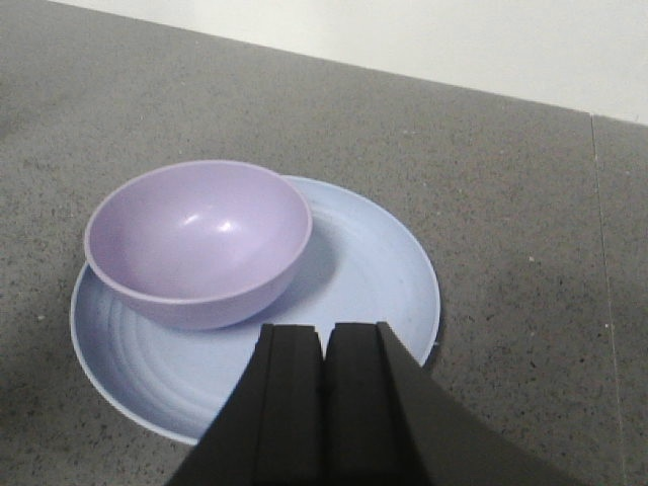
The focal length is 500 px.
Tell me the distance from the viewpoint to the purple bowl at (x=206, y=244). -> Around 35.7 centimetres.
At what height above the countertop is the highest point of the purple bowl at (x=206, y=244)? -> Around 6.4 centimetres.
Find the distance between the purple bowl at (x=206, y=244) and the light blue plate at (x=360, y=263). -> Around 11.2 centimetres.
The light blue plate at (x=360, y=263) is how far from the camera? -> Around 36.3 centimetres.
